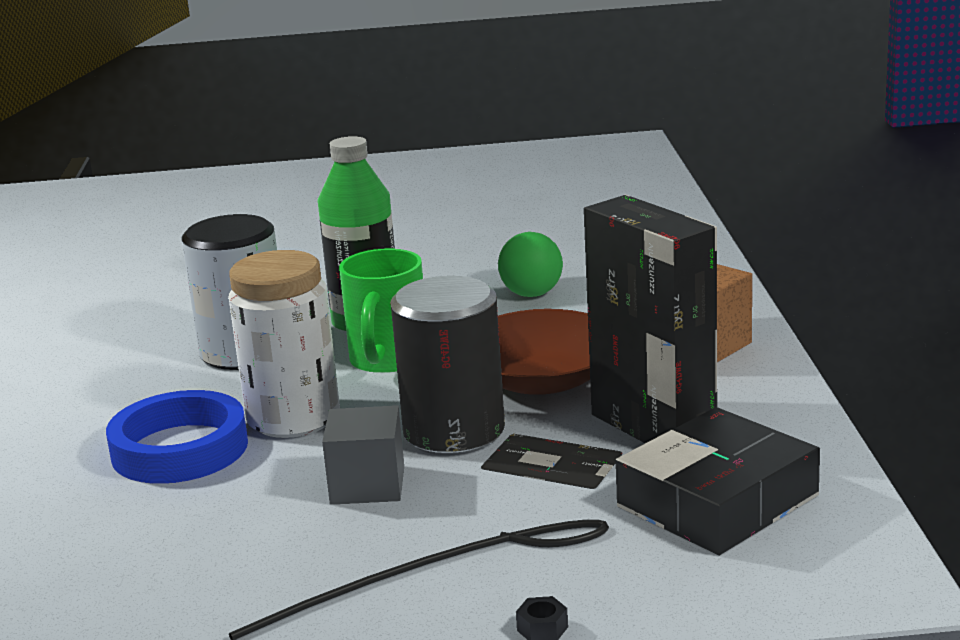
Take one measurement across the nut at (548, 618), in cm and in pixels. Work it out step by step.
Physical size ≈ 2.9 cm
Opposite edges: (516, 618), (567, 618)
Size in pixels = 567 - 516 = 51 px
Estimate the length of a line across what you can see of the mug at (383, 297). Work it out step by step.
Physical size ≈ 10.3 cm
Opposite edges: (378, 249), (392, 371)
Size in pixels = sqrt((392 - 378)^2 + (371 - 249)^2) = 123 px
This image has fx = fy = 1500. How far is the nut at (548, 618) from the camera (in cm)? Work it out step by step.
Depth = focal length * physical size / size in pixels = 1500 * 2.9 / 51 = 85.3 cm
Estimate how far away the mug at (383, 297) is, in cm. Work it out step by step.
Depth = focal length * physical size / size in pixels = 1500 * 10.3 / 123 = 125.6 cm
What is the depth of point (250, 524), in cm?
99.2
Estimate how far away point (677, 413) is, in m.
1.02
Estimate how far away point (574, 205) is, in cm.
152.9
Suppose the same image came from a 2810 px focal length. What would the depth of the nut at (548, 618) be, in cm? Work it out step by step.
Depth = focal length * physical size / size in pixels = 2810 * 2.9 / 51 = 159.8 cm
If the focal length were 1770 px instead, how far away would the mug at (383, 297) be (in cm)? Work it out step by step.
Depth = focal length * physical size / size in pixels = 1770 * 10.3 / 123 = 148.2 cm
